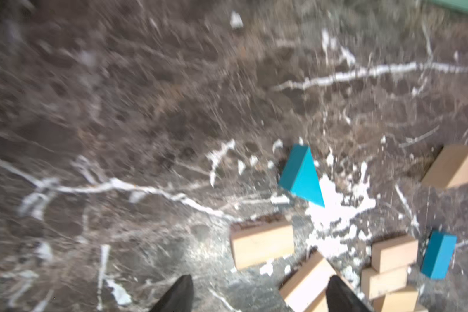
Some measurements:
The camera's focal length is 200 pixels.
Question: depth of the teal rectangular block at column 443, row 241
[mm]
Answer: 259 millimetres or so.

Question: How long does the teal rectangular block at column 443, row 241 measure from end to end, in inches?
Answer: 2.4 inches, roughly.

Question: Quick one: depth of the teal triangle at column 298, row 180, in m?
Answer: Maybe 0.165 metres.

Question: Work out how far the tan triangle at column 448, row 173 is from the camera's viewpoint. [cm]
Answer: Its depth is about 22.7 centimetres.

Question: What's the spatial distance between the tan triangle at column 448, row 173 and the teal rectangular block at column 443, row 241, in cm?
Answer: Around 9.4 centimetres.

